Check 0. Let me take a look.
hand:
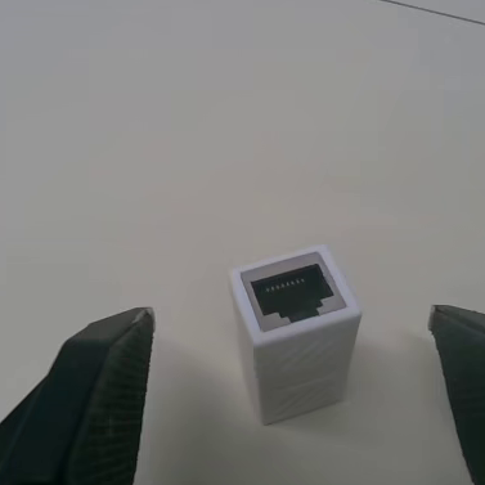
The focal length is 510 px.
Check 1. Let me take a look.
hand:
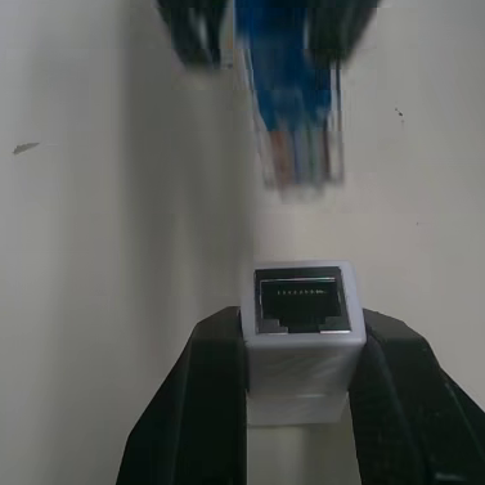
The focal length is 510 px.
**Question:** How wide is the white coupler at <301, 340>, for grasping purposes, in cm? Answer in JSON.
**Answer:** {"value_cm": 1.9}

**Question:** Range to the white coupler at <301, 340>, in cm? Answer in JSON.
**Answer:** {"value_cm": 8.1}

